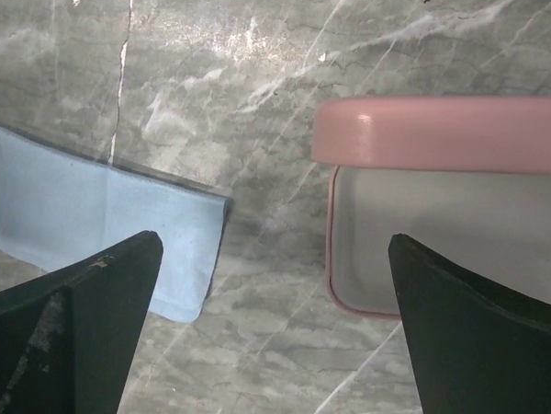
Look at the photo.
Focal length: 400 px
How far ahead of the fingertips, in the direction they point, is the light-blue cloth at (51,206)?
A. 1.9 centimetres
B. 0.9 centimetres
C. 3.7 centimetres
C. 3.7 centimetres

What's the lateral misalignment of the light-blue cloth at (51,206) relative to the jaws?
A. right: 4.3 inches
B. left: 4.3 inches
B. left: 4.3 inches

